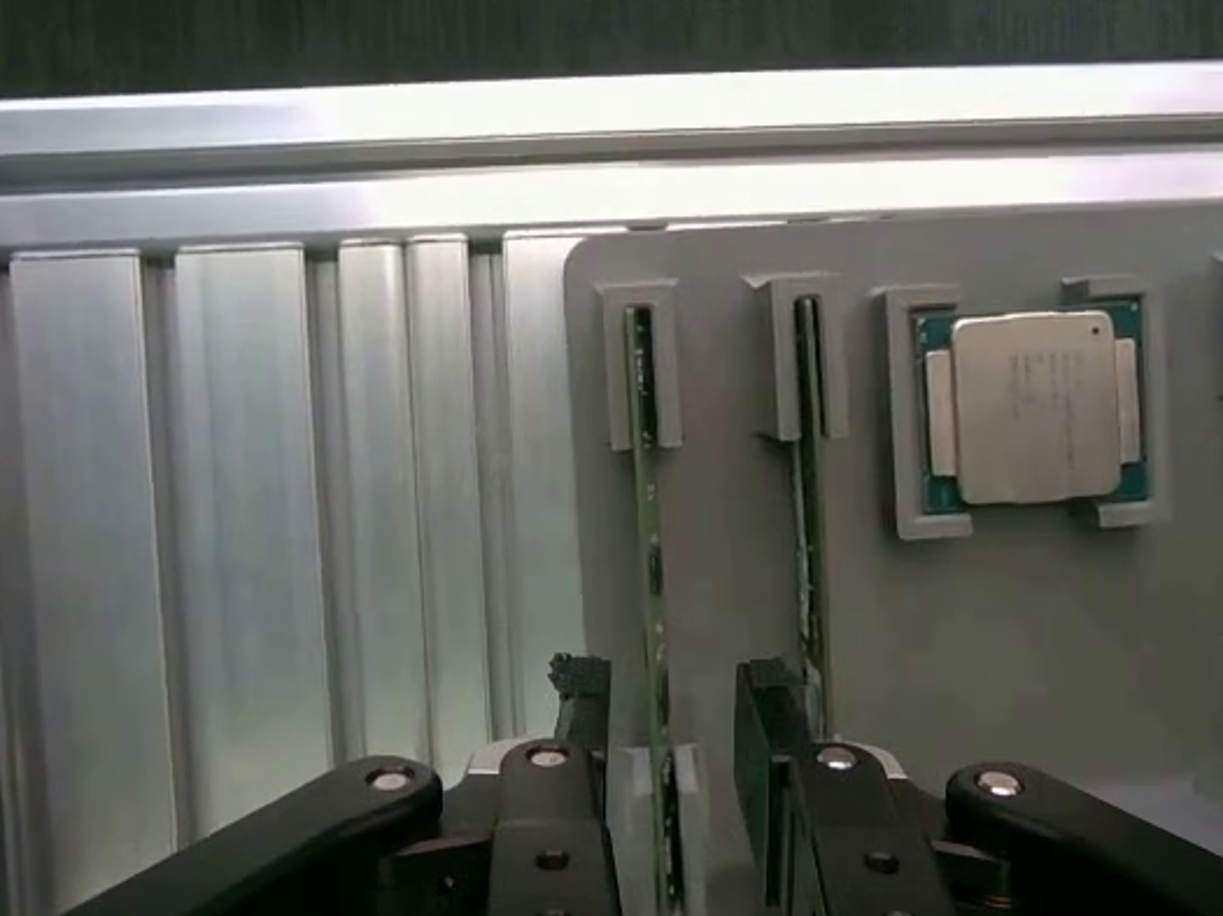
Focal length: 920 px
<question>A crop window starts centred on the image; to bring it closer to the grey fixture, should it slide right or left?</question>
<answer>right</answer>
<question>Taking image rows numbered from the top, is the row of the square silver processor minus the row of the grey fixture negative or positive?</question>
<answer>negative</answer>
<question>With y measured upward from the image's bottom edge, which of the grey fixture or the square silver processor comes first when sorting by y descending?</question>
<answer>the square silver processor</answer>
